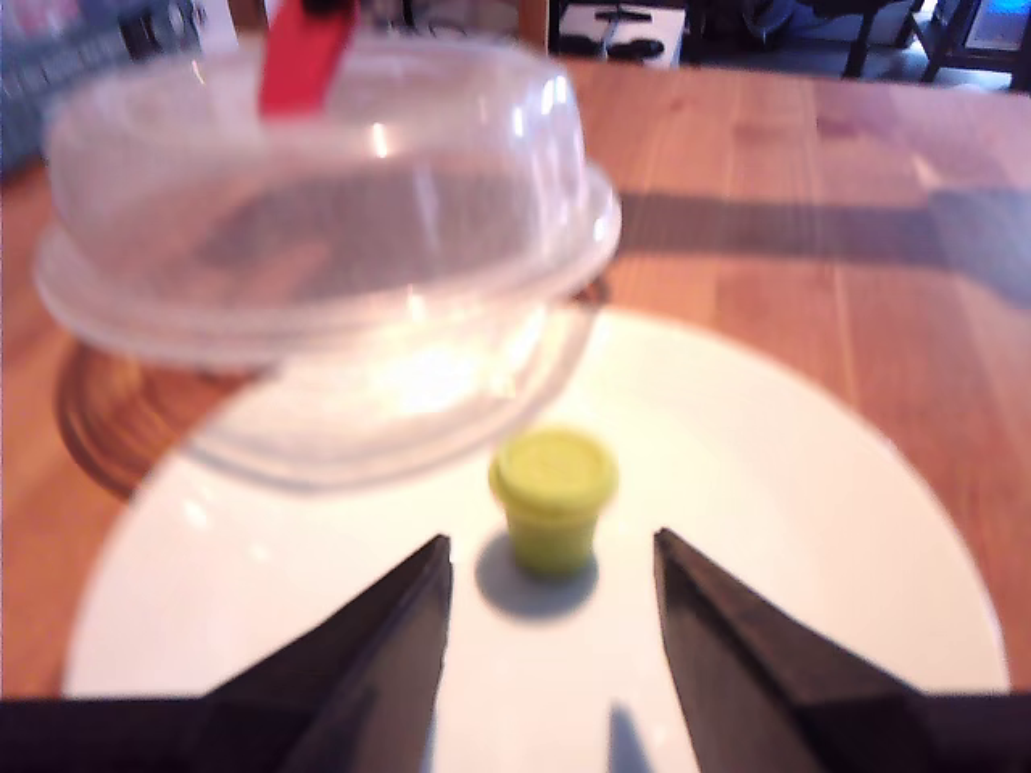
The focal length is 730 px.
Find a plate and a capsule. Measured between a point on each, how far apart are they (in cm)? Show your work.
Plate: at (775, 514), depth ≈ 19.8 cm
Capsule: at (553, 498), depth ≈ 16.5 cm
Difference across the image ≈ 6.2 cm
Depth difference = 19.8 − 16.5 = 3.3 cm
Total distance = √(difference across the image² + depth difference²) = √(6.2² + 3.3²) = 7.0 cm
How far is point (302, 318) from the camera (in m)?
0.196
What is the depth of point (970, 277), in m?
0.307
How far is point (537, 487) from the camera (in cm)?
16.7
